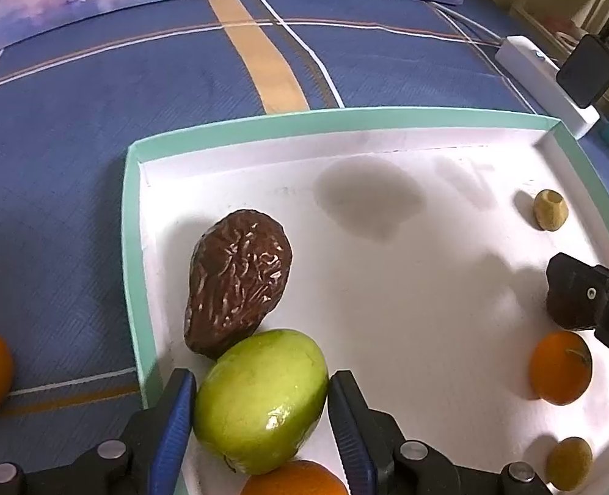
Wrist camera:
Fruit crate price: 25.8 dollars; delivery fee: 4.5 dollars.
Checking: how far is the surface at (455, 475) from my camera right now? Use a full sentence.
From the lens, the surface at (455, 475) is about 64mm away.
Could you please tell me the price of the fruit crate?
The fruit crate costs 25.8 dollars.
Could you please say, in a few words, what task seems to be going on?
Picking up or placing fruit
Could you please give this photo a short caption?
Gripper and fruit in a tray
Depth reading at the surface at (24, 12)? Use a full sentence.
Relative to the camera, the surface at (24, 12) sits at a depth of 205mm.
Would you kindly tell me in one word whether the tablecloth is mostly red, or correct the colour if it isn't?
Blue
